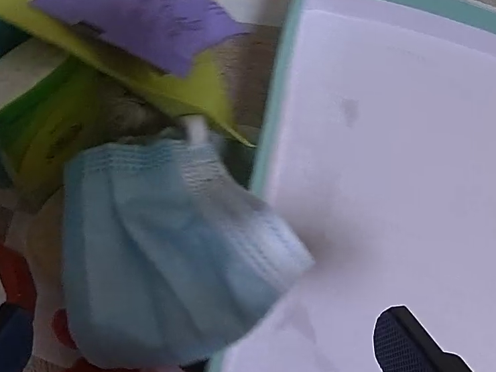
Q1. Quick check: the blue face mask at <175, 259> wider than 14 cm?
[A] Yes [B] No
A1. [B] No

Q2. The tray at <466, 169> and the blue face mask at <175, 259>: which one is nearer to the camera?
[A] the blue face mask [B] the tray
A2. [A] the blue face mask

